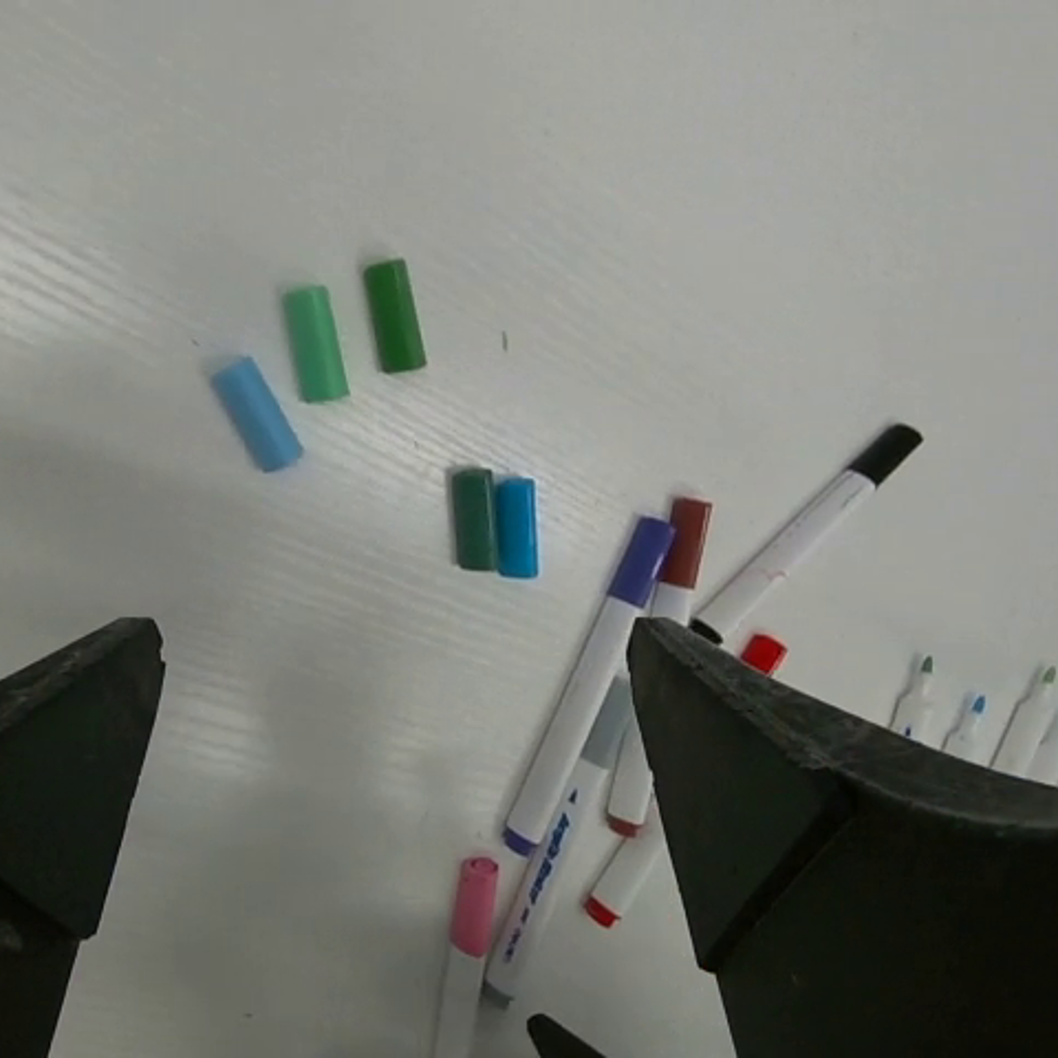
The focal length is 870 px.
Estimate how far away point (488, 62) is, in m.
0.24
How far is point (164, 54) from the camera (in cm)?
21.0
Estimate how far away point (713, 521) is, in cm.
30.4
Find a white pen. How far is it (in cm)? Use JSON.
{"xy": [629, 594], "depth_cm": 28.7}
